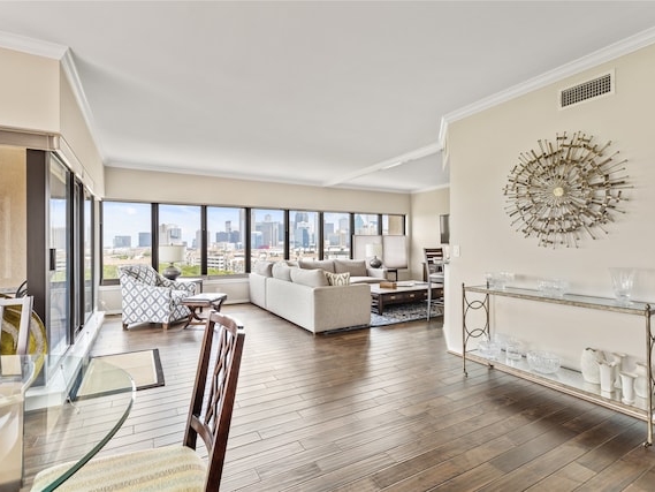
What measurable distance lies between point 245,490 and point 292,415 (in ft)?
2.60

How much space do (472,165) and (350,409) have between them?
2698 mm

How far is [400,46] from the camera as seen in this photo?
2.58 m

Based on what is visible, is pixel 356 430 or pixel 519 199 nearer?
pixel 356 430

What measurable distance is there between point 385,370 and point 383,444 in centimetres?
127

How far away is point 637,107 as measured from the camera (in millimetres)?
2539

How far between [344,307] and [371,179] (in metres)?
3.68

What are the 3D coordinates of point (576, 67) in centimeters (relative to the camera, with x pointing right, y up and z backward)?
(195, 140, -283)

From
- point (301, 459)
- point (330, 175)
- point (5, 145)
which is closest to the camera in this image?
point (301, 459)

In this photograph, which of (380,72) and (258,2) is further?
(380,72)

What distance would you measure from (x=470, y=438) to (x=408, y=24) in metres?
2.67

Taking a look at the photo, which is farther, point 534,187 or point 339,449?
point 534,187

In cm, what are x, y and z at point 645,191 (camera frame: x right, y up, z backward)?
(221, 38, -251)

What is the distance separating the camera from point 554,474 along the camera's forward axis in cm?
193

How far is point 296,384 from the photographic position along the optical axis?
3135mm

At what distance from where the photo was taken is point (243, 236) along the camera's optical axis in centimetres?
749

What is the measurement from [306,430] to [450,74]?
297 cm

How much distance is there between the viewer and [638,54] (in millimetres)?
2517

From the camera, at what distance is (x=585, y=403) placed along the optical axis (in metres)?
2.76

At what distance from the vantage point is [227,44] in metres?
2.52

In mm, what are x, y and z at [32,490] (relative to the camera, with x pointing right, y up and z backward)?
(-889, -735, -1068)

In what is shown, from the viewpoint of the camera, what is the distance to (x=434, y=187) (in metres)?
8.71

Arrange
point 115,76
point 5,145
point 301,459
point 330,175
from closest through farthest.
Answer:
point 301,459, point 5,145, point 115,76, point 330,175
